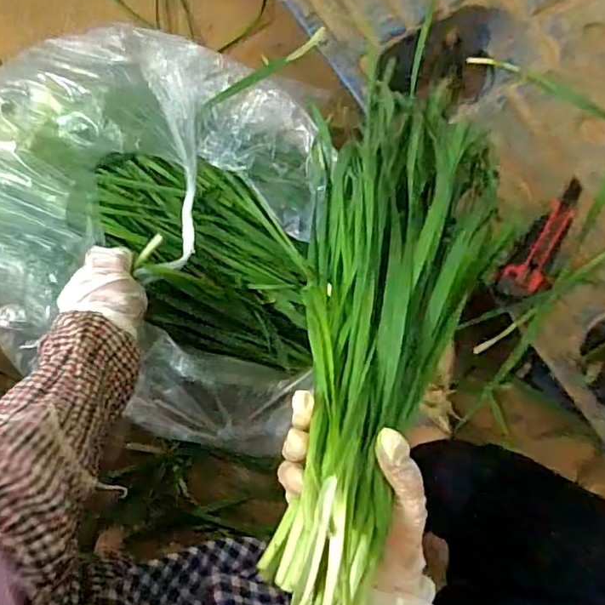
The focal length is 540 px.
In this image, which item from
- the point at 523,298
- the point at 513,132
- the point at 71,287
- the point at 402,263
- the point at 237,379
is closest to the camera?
the point at 402,263

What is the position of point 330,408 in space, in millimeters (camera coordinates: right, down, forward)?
(13, 66, 350)

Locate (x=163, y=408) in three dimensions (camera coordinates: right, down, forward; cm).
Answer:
(-15.1, 11.2, 55.5)

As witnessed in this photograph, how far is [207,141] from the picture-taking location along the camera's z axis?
596mm

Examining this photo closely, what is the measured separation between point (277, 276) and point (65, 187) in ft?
0.784

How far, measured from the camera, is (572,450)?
2.543ft

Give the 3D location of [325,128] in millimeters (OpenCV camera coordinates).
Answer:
(18, -190, 609)

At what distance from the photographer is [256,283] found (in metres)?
0.594

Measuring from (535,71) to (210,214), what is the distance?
42.5 cm

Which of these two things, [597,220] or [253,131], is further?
[597,220]

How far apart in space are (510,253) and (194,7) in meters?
0.569

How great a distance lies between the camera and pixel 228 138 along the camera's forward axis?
1.967 feet

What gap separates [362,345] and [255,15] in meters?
0.639

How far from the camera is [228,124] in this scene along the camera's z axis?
603 millimetres

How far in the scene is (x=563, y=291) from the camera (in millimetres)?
662

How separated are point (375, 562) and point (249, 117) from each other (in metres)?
0.464

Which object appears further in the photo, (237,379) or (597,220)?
(597,220)

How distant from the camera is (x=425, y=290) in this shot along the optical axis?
1.291 feet

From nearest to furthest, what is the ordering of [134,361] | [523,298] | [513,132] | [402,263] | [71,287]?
[402,263] < [134,361] < [71,287] < [523,298] < [513,132]

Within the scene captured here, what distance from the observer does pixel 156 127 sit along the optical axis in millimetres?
518

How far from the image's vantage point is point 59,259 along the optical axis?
485 mm

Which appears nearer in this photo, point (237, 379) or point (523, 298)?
point (237, 379)

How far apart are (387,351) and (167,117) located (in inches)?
12.82
